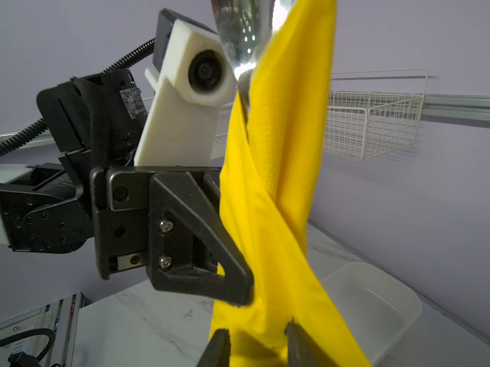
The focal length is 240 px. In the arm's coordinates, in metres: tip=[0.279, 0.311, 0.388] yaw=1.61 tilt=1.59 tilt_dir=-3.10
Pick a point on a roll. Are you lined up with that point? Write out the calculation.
Roll: pixel (273, 218)
Going straight down, the gripper lands at: (254, 352)
Offset right in the picture ≈ 0.011 m
Offset up in the picture ≈ 0.013 m
Picture right, in the arm's axes = (cos(yaw), sin(yaw)) = (cos(1.61), sin(1.61)) = (-0.039, 0.999)
Picture up, in the arm's axes = (-sin(yaw), cos(yaw)) = (-0.999, -0.039)
Move = offset right × picture right + offset up × picture up = 0.011 × (-0.039, 0.999) + 0.013 × (-0.999, -0.039) = (-0.013, 0.010) m
Goal = tip + move = (0.279, 0.311) + (-0.013, 0.010) = (0.266, 0.321) m
Length of the move = √((-0.013)² + 0.010²) = 0.016 m
Lined up (within 0.02 m)? 0.016 < 0.02, so yes
